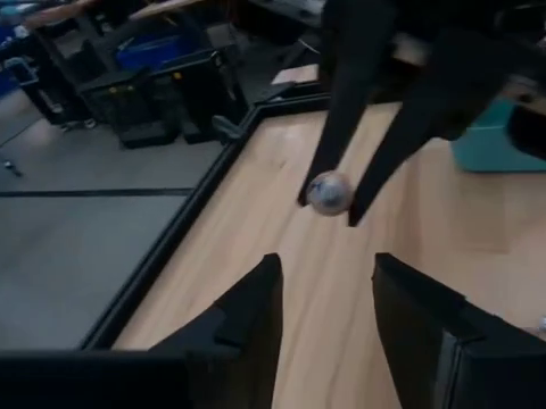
(1) What's the distance from my viewpoint to the spot at pixel (50, 330)? Use metres.
Solution: approximately 1.69 m
(2) camera to the spot at pixel (41, 284) distance pls
Use metres.
Solution: approximately 1.98 m
(3) Is it the spot at pixel (82, 186) or the spot at pixel (125, 273) that's closer to the camera?
Solution: the spot at pixel (125, 273)
(4) Is the distance from the camera to the spot at pixel (188, 142) smaller than the distance from the camera to the spot at pixel (430, 238)?
Solution: nope
(5) The spot at pixel (13, 144) — depth? Use metres.
Solution: approximately 4.12 m
(6) Estimate, in the real 3D scene, the distance from the spot at pixel (188, 142) to the spot at pixel (13, 144). Use metres.
Solution: approximately 2.69 m
